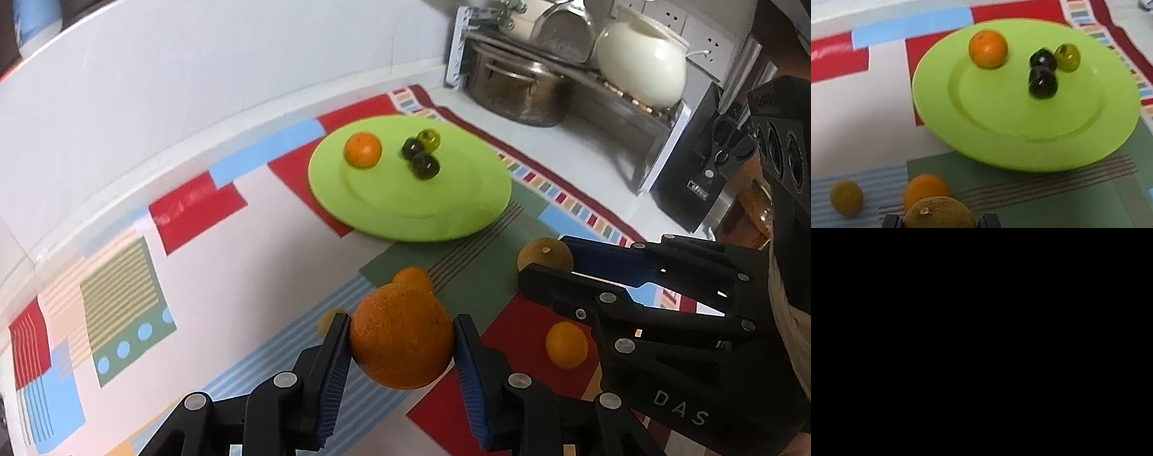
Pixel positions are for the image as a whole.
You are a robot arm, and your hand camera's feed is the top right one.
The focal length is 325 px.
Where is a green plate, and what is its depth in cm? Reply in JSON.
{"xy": [1104, 132], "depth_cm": 24.7}
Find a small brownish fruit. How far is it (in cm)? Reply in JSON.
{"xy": [846, 197], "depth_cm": 23.0}
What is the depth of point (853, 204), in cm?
23.0
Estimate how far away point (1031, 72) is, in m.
0.29
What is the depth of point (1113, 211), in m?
0.21
